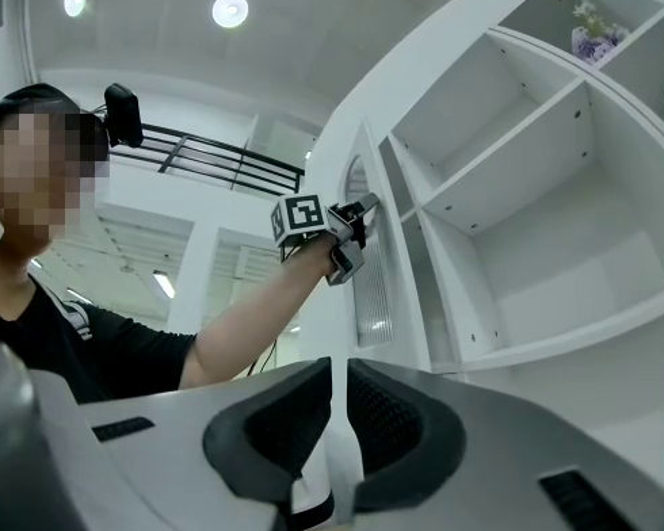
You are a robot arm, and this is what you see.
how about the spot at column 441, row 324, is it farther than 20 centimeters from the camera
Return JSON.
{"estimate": true}
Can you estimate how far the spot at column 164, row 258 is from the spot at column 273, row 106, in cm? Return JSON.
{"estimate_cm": 322.7}
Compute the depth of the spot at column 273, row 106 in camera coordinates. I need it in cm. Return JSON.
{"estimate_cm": 307.9}
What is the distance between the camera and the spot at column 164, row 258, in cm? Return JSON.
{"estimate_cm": 268.3}
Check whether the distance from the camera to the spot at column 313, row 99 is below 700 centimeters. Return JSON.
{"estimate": true}
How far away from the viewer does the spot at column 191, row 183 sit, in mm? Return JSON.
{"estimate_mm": 1734}
